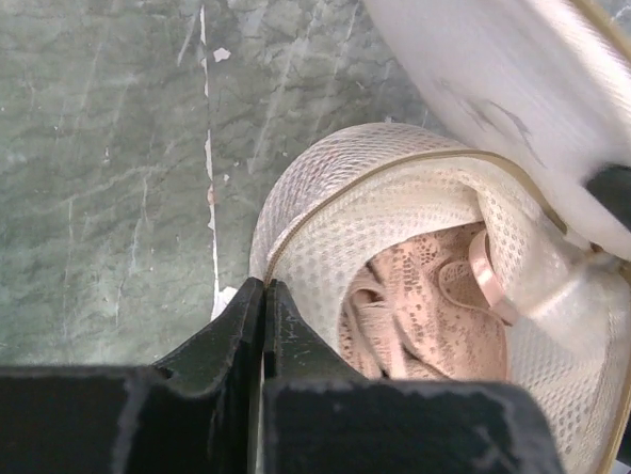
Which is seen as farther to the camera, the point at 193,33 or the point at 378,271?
the point at 193,33

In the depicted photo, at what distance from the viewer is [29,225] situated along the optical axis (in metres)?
0.19

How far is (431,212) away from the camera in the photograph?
6.72 inches

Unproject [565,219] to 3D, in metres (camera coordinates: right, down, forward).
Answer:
(0.095, -0.007, 0.181)

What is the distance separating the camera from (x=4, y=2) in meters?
0.17

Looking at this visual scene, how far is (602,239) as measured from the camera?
0.17m

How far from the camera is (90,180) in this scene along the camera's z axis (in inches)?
7.90

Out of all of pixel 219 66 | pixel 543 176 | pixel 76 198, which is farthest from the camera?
pixel 219 66

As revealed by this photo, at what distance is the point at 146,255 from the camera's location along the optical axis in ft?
0.72

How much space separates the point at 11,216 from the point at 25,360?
6.5 centimetres

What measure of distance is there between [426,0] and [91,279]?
181 millimetres

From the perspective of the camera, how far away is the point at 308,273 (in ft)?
0.50

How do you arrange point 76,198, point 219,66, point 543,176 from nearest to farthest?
1. point 543,176
2. point 76,198
3. point 219,66

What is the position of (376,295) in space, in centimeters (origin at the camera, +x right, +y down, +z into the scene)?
(2.4, 2.3, 18.3)

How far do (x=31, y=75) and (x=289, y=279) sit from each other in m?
0.14

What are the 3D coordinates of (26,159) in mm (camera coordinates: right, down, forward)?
(-123, -33, 186)

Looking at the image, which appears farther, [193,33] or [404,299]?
[193,33]

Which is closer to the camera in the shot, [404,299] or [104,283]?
[404,299]

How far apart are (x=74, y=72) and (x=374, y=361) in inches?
6.87

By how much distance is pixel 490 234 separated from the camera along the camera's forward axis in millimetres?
179

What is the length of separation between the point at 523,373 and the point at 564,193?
2.92 inches

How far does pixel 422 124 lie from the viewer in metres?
0.30

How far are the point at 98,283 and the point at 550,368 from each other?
0.20 m
